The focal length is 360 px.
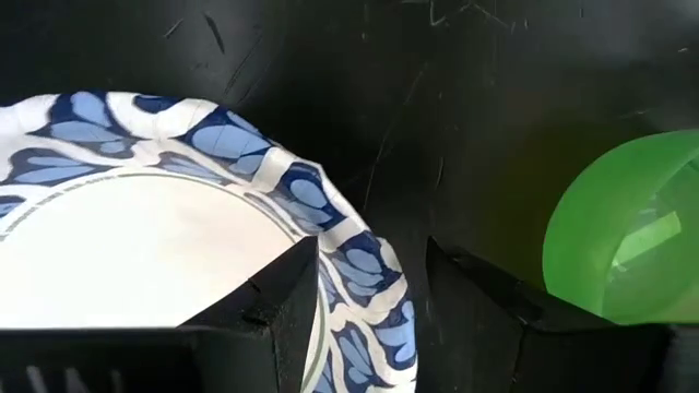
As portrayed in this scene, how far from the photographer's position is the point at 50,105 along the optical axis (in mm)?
82

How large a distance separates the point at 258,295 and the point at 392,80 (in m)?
0.100

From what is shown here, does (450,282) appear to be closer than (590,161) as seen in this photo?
Yes

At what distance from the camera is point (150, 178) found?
0.122 meters

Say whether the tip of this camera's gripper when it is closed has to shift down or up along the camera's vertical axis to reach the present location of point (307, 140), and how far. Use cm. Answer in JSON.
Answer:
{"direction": "up", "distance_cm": 3.9}

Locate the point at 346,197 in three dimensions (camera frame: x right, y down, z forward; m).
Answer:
(0.000, 0.002, 0.144)

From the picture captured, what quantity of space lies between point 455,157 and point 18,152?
142mm

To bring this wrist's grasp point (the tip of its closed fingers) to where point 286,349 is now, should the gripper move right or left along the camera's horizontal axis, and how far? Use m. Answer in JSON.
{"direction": "left", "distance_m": 0.022}

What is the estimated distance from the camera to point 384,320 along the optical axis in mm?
98

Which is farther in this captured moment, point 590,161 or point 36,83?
point 590,161

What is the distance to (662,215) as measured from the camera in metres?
0.153

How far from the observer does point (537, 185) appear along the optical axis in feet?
0.496

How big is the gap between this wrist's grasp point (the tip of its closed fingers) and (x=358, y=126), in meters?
0.054

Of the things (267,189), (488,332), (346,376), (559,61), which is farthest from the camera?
(559,61)

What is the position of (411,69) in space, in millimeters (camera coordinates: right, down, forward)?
(25, -48, 137)

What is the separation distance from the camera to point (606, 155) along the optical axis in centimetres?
14.6

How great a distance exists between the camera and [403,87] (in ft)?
0.454

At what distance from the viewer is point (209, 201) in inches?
5.02

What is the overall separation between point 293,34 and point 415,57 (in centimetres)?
4.7

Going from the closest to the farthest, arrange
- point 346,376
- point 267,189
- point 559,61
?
point 267,189
point 346,376
point 559,61

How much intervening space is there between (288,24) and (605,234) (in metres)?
0.137

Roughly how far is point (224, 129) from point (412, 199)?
0.086m

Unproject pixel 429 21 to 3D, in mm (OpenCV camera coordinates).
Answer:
(31, -66, 135)

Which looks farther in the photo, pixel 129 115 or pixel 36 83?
pixel 36 83

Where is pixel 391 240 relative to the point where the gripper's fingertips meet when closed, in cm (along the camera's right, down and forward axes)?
(0.8, 0.2, 4.0)

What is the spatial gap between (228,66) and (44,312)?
11.3 cm

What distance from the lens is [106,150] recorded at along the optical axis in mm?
100
